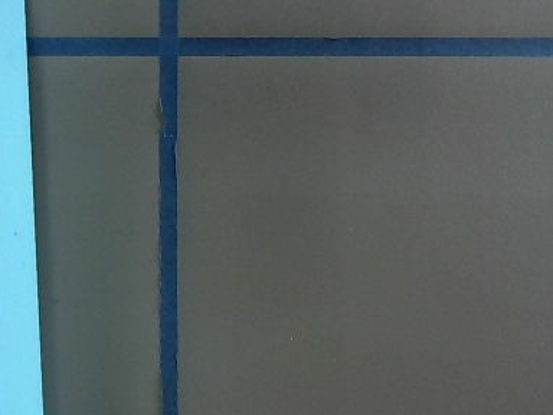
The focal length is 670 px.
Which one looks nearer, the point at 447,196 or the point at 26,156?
the point at 26,156

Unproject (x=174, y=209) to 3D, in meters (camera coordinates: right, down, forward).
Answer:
(-0.056, 0.001, 0.367)

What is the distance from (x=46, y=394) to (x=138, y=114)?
164 mm

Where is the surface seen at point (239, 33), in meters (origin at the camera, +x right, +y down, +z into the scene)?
(-0.020, -0.096, 0.365)

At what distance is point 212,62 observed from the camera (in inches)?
14.37

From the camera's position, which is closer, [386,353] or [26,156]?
[26,156]

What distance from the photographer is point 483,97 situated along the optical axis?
37.6cm

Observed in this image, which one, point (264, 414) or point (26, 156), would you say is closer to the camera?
point (26, 156)

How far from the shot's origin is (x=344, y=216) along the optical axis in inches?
14.73

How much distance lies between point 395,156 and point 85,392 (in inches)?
8.55

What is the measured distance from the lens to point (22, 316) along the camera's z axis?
0.324 m

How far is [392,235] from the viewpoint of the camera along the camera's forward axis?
37.6cm

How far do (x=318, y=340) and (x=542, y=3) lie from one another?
22.5cm

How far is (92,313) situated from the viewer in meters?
0.367

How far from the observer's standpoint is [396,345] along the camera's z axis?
0.380 m

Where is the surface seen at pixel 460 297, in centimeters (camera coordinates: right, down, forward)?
(10.3, 5.1, 38.1)

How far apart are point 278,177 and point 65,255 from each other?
4.95 inches

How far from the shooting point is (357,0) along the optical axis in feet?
1.210

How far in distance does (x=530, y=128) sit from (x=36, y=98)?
274 mm

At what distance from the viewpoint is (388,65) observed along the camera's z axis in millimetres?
372

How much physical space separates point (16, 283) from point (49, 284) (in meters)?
0.052
